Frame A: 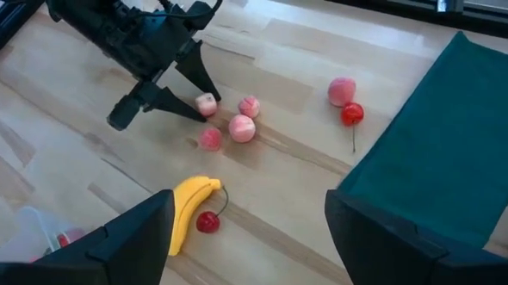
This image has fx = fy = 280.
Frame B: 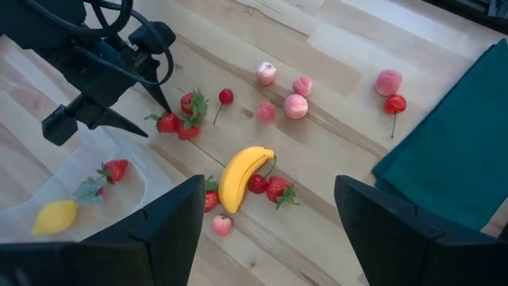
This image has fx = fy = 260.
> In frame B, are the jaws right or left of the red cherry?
left
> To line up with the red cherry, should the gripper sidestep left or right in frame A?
right
